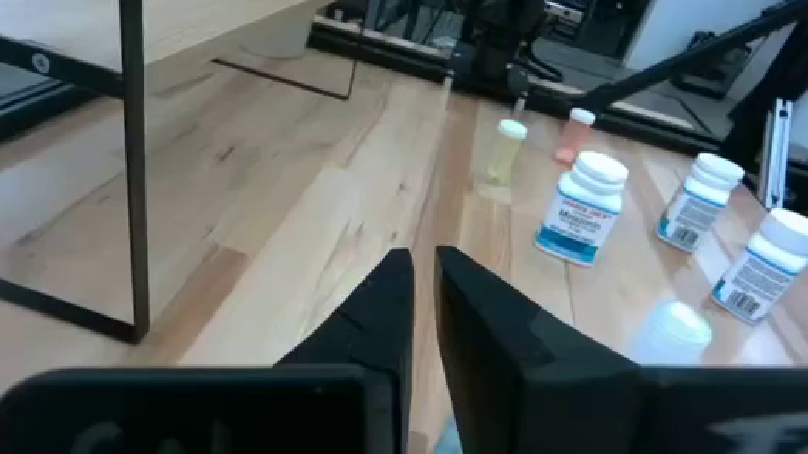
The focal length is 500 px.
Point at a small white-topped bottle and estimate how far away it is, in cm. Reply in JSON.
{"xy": [584, 207], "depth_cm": 38.5}
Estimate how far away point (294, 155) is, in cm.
46.2
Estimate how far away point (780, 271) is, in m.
0.37
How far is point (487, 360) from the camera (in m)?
0.07
